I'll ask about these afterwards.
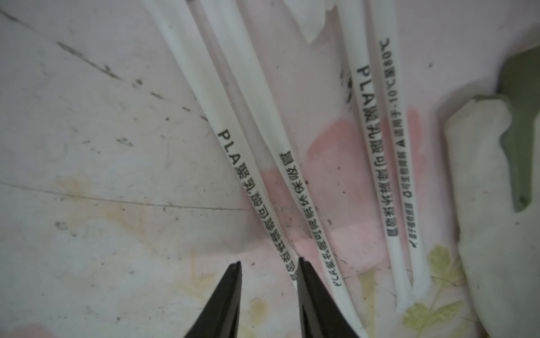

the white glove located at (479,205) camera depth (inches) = 4.2
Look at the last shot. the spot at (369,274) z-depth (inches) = 5.1
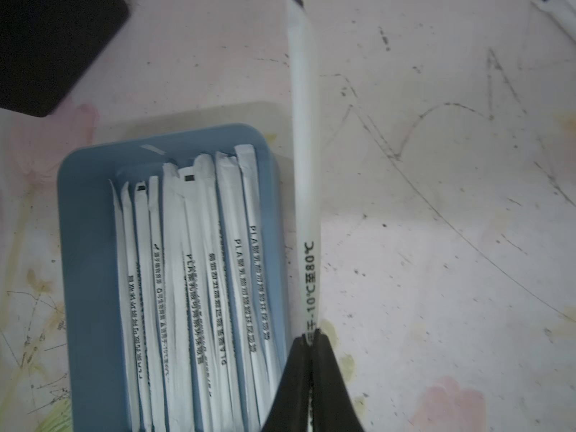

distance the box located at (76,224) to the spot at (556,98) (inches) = 16.0
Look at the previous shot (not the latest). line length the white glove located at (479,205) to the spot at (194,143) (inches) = 6.2
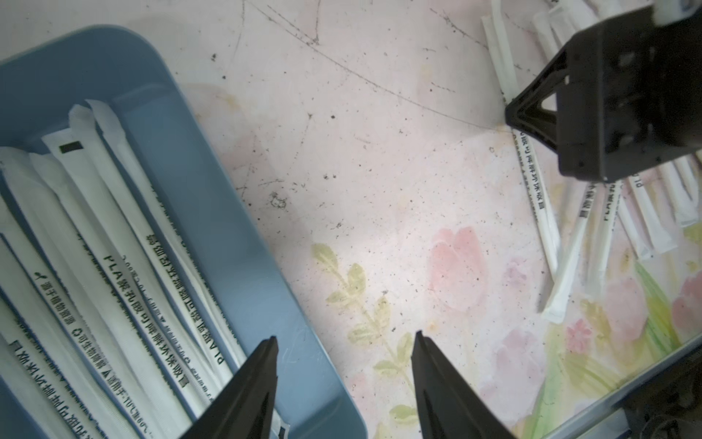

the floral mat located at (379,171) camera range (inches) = 7.3
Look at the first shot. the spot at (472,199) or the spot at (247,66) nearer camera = spot at (247,66)
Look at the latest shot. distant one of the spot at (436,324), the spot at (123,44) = spot at (436,324)
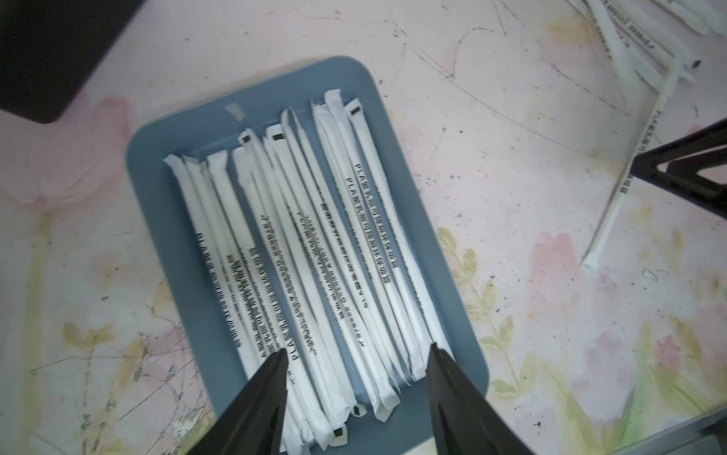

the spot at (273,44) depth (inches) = 9.2
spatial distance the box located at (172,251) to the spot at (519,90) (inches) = 12.8
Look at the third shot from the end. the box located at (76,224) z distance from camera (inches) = 9.3
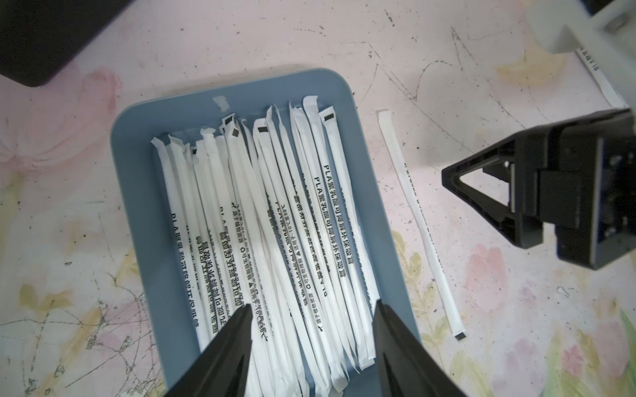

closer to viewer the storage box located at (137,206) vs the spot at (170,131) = storage box located at (137,206)
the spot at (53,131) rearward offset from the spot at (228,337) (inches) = 4.5
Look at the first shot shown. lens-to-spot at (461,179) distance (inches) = 3.9
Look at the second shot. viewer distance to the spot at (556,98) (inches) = 6.4
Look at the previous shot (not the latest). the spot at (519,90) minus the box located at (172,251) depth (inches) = 3.0
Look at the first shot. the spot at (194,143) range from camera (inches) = 3.4
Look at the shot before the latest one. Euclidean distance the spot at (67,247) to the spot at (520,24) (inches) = 17.8
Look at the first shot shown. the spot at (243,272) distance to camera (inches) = 4.5
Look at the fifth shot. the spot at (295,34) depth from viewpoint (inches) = 9.1
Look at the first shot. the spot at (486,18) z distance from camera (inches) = 3.4
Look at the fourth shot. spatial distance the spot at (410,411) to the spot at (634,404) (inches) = 8.6
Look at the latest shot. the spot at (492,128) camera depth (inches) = 10.0
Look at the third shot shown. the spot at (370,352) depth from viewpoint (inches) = 7.3
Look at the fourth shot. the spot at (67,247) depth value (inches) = 8.1
